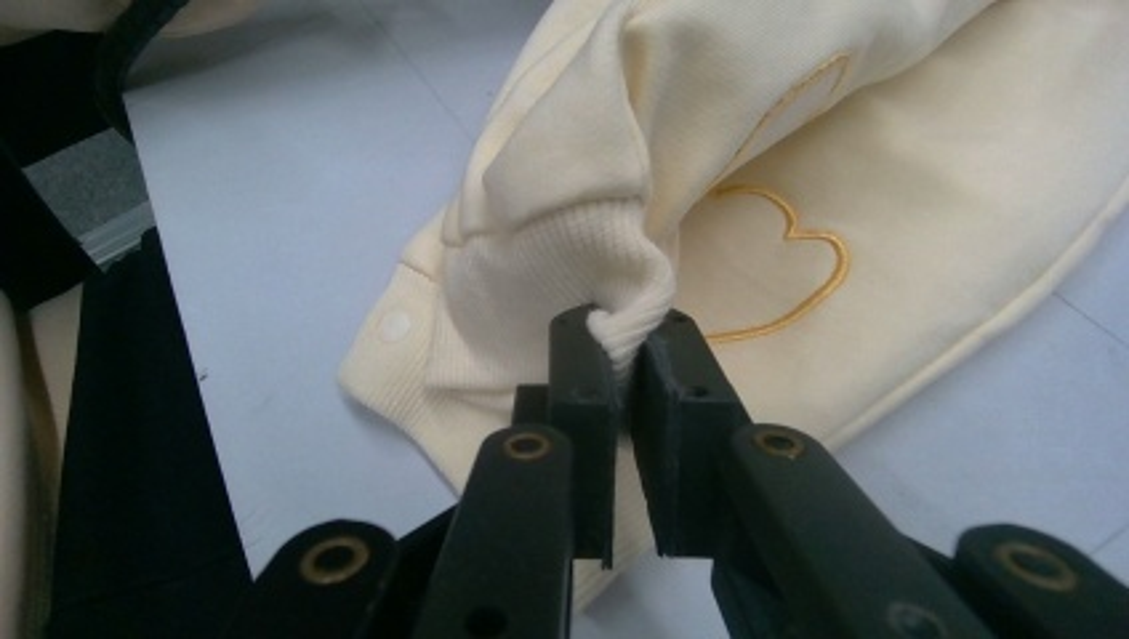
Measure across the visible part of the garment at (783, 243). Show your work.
True span ≈ 18.0 cm
Endpoints: (411, 243), (1090, 243)
Span in the image = 1090 − 411 = 679 px
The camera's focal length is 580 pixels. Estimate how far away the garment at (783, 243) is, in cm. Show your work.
Distance from the camera = focal length × true span / span in the image = 580 × 18.0 / 679 = 15.4 cm
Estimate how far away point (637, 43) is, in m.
0.097
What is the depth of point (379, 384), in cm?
15.0
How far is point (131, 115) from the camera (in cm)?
23.8
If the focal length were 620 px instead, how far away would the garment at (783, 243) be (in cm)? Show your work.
Distance from the camera = focal length × true span / span in the image = 620 × 18.0 / 679 = 16.4 cm
